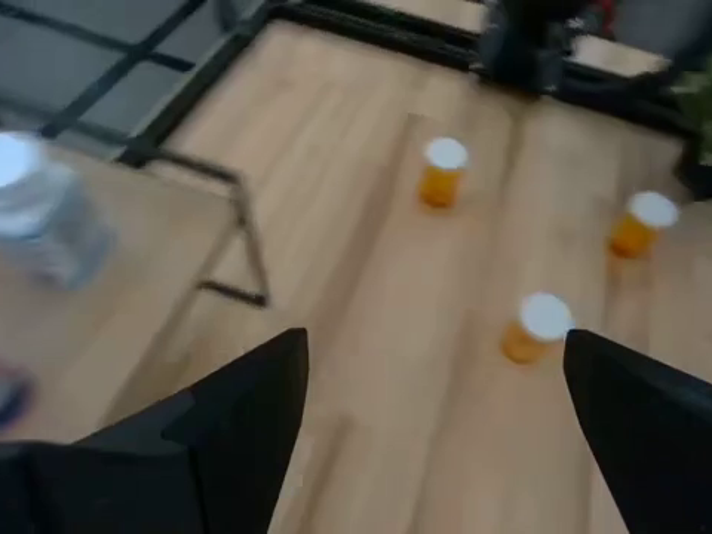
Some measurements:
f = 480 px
Q: Which way, left or right in the camera view, would the bottle at (x=30, y=212) need to slide to close the horizontal gap with the cap at (x=548, y=324)?
A: right
Q: Hand placement for shoving the bottle at (x=30, y=212) away from the gripper: right or left side of it, from the camera's view?
A: right
Q: To bring the cap at (x=548, y=324) and the gripper together by moving only the gripper, which way should it go in the camera view: left or right?
A: right
Q: Suppose you list the objects from nearest to farthest relative to the camera. Is the cap at (x=548, y=324) listed later than the bottle at (x=30, y=212)?
A: yes
